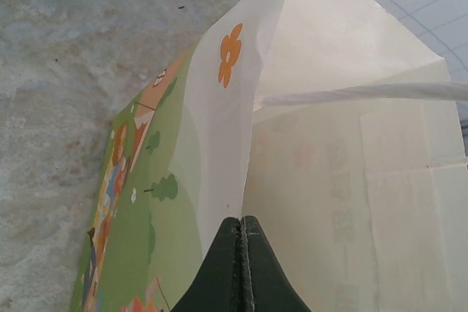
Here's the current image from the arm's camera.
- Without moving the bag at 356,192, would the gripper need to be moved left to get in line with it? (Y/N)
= N
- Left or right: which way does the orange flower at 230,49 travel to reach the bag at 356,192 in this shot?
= right
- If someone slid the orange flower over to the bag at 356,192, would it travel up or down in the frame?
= down
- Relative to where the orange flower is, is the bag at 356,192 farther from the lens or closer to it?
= farther
